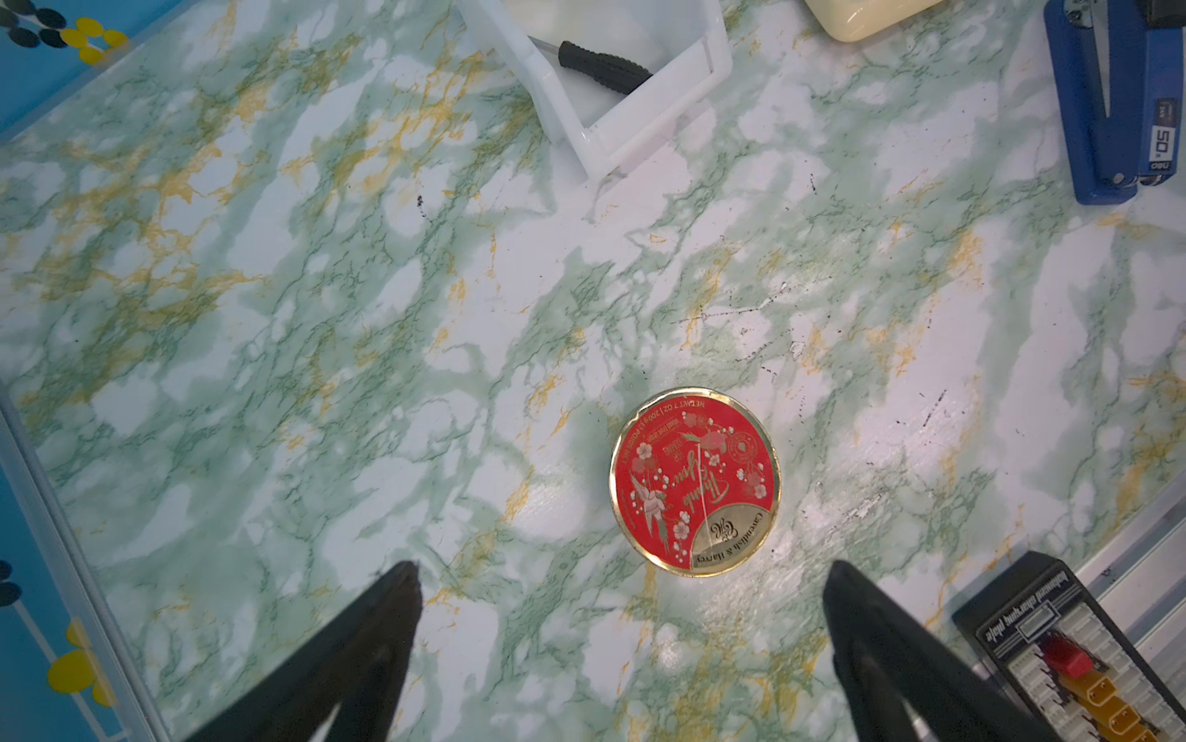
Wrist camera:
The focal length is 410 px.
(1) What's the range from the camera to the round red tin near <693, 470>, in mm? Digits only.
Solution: 239
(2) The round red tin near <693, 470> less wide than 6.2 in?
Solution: yes
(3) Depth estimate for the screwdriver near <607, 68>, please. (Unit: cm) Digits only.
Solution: 29.5
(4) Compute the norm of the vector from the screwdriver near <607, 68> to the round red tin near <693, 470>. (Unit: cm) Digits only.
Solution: 26.2
